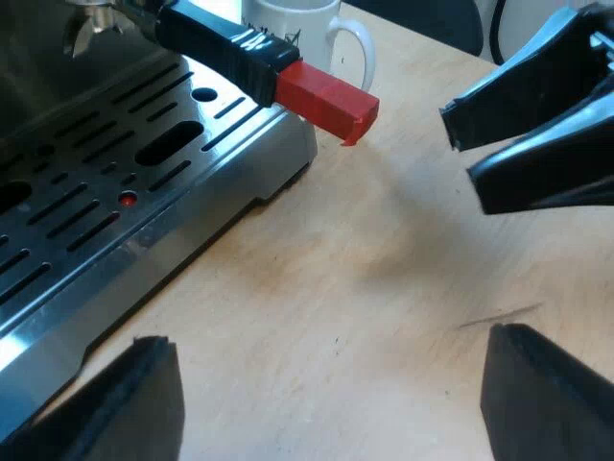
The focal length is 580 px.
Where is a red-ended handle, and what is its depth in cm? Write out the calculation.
Pixel: (321, 96)
Edge pixels: (279, 73), (370, 127)
Span in the image = sqrt((370 - 279)**2 + (127 - 73)**2) = 106 px
Real span ~ 4.9 cm
Depth = focal length * real span / span in the image = 580 * 4.9 / 106 = 26.8 cm
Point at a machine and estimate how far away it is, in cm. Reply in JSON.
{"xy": [143, 192], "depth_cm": 35.0}
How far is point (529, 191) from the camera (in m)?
0.221
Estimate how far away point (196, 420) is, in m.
0.319
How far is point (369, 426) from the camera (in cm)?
32.9
